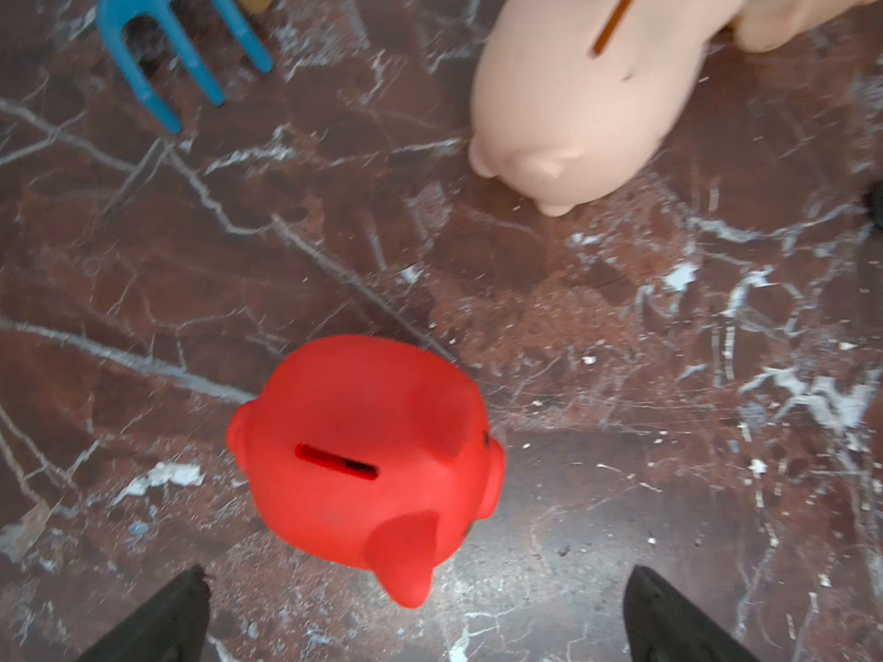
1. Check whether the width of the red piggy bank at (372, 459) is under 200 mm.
yes
